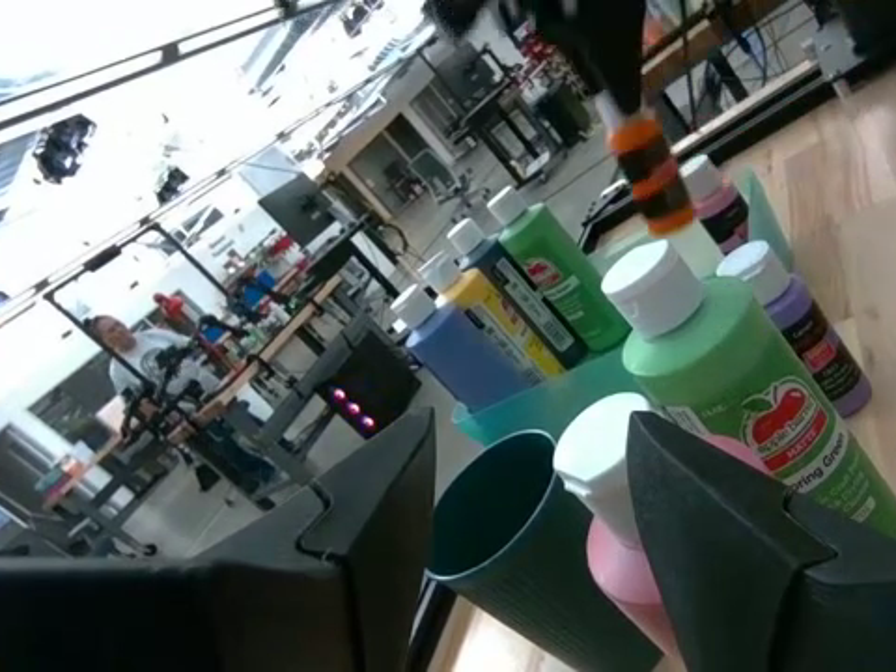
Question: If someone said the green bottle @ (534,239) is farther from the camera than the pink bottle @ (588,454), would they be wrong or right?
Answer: right

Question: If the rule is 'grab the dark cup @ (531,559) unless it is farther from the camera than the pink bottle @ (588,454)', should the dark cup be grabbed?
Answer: no

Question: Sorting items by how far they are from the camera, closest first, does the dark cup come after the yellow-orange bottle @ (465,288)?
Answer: no

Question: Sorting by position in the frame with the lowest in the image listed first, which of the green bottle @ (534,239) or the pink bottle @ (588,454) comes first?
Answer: the pink bottle

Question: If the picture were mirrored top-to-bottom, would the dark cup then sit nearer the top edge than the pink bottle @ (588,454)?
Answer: yes

